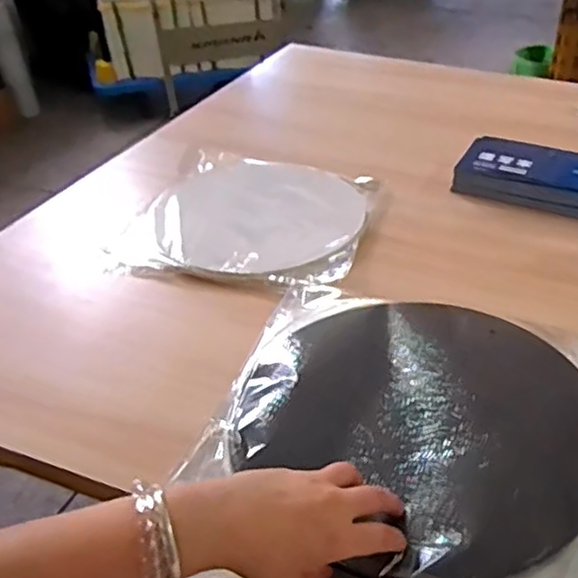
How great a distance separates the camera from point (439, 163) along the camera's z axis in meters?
1.095

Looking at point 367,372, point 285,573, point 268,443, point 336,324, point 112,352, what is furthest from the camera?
point 112,352

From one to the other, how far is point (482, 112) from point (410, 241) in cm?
48.7

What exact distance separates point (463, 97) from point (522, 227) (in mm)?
476

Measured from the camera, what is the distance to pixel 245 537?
371 mm

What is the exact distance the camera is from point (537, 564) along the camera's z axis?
40.4 cm

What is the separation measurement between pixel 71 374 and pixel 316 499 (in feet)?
1.549

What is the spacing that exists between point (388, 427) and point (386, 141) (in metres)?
0.775

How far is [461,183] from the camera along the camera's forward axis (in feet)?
3.231

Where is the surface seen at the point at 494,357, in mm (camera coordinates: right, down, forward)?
(189, 62, 582)

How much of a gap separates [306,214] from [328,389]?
1.459 feet

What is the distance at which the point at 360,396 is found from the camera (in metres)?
0.543

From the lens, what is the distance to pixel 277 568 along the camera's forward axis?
0.379 metres

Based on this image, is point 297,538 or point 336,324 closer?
point 297,538

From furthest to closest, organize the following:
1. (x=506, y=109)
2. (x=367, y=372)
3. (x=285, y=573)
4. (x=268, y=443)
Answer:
1. (x=506, y=109)
2. (x=367, y=372)
3. (x=268, y=443)
4. (x=285, y=573)

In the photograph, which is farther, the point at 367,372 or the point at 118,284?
the point at 118,284

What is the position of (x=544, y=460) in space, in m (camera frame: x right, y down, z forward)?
(0.215, 0.144, 0.523)

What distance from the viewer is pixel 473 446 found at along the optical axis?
486 mm

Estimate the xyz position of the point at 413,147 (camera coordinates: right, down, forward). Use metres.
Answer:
(0.221, -0.244, 1.160)

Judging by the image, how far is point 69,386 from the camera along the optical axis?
2.551 feet

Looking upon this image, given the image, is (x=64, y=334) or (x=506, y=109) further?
(x=506, y=109)

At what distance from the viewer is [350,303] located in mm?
654

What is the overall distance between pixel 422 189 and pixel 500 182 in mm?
117
